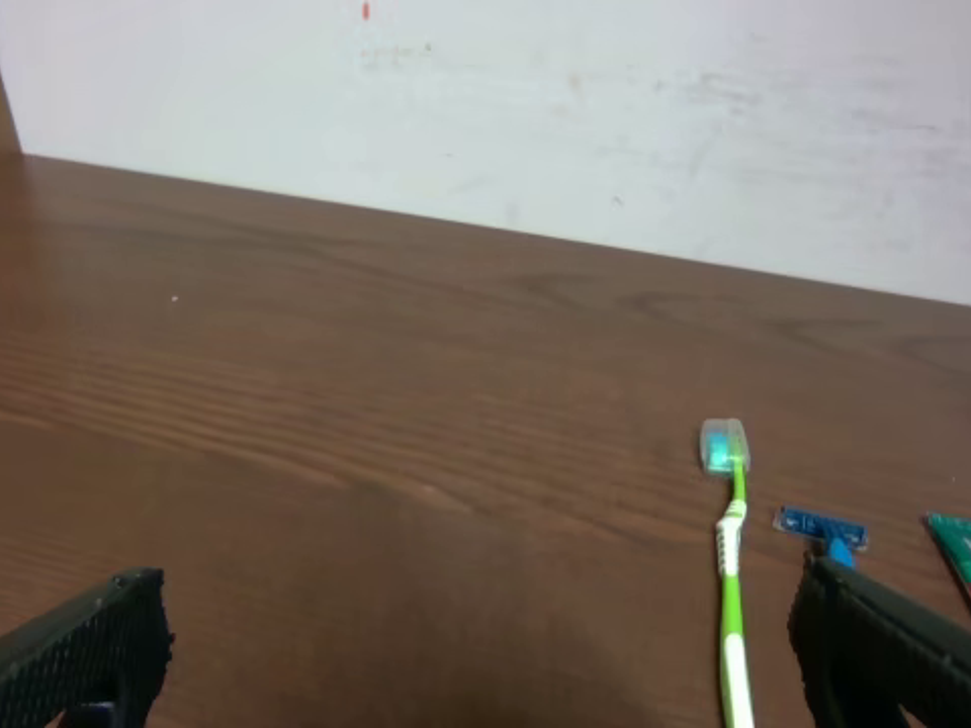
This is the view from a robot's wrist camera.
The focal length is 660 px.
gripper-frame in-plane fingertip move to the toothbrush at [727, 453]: right by 14.0 centimetres; down by 12.7 centimetres
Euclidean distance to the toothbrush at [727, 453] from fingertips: 29.6 centimetres
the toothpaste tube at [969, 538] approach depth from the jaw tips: 18.0 centimetres
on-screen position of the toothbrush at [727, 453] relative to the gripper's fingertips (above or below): above
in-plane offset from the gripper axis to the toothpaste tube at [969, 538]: right by 24.7 centimetres; down by 14.5 centimetres
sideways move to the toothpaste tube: right by 24.7 centimetres
